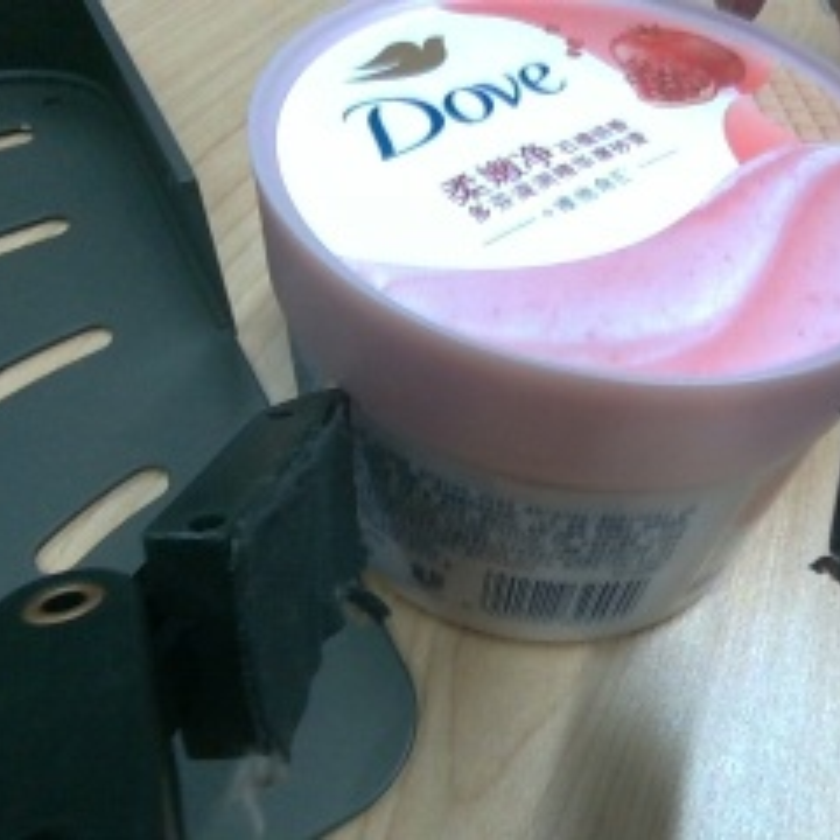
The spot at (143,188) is 0 cm above the work surface.
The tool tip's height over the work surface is 3 cm.
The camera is 13 cm above the work surface.
